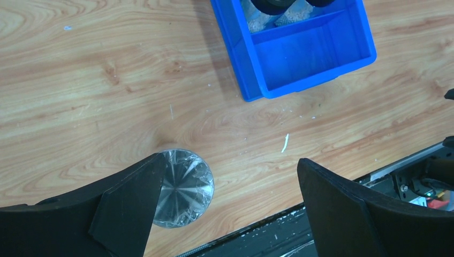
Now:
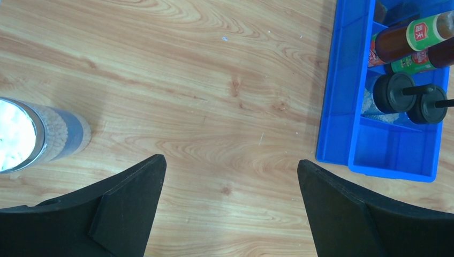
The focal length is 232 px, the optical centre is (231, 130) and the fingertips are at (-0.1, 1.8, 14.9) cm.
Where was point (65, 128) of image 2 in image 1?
out of view
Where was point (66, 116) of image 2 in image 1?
out of view
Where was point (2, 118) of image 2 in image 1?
out of view
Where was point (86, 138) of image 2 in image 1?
out of view
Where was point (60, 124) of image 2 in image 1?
out of view
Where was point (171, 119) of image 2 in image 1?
[60, 143]
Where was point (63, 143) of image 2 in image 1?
out of view
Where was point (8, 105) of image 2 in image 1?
out of view
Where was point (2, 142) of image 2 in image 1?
out of view
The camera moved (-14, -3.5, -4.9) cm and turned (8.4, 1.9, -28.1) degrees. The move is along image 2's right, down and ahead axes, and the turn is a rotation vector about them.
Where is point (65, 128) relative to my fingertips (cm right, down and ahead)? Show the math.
Same point in image 1: out of view, so can't triangulate
Estimated depth ~ 22.8 cm
Right of the camera ~ -16.5 cm
Down from the camera ~ -0.3 cm
Offset = (right, down, depth) - fingertips = (-16.5, -0.3, 22.8) - (-0.1, 1.8, 14.9) = (-16.4, -2.1, 7.9) cm
Is that point where the fingertips would close? no
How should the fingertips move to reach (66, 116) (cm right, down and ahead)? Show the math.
Same point in image 1: out of view, so can't triangulate
Estimated depth ~ 24.2 cm
Right of the camera ~ -17.4 cm
Down from the camera ~ -1.5 cm
Offset = (right, down, depth) - fingertips = (-17.4, -1.5, 24.2) - (-0.1, 1.8, 14.9) = (-17.3, -3.3, 9.3) cm
Is that point where the fingertips would close? no
